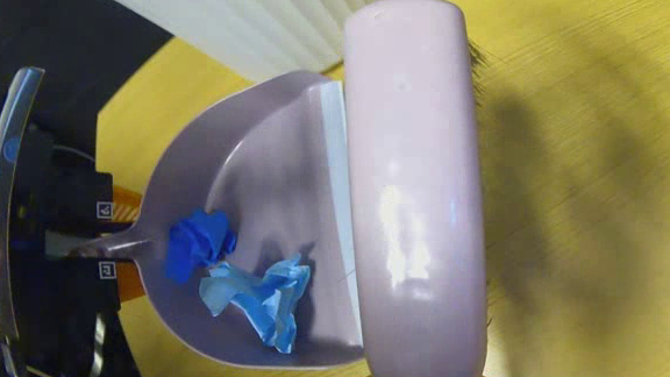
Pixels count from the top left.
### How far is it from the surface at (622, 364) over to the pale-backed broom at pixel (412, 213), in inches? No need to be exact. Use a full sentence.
Going straight from the surface at (622, 364) to the pale-backed broom at pixel (412, 213) covers 9 inches.

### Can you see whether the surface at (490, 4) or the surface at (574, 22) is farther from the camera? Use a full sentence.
Of the surface at (490, 4) and the surface at (574, 22), the one with the larger depth is the surface at (490, 4).

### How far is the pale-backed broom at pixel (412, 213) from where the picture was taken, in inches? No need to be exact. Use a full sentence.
In this image, the depth of the pale-backed broom at pixel (412, 213) is roughly 4 inches.

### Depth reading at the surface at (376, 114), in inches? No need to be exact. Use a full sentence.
The distance between the lens and the surface at (376, 114) is 4 inches.

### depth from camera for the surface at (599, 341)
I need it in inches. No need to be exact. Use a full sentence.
The depth of the surface at (599, 341) is 8 inches.

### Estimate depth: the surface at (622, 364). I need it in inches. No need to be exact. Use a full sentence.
The camera is separated from the surface at (622, 364) by 7 inches.

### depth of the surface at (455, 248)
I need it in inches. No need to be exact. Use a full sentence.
The scene depth at the surface at (455, 248) is 4 inches.

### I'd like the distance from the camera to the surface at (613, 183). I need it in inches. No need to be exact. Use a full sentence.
The distance between the lens and the surface at (613, 183) is 9 inches.

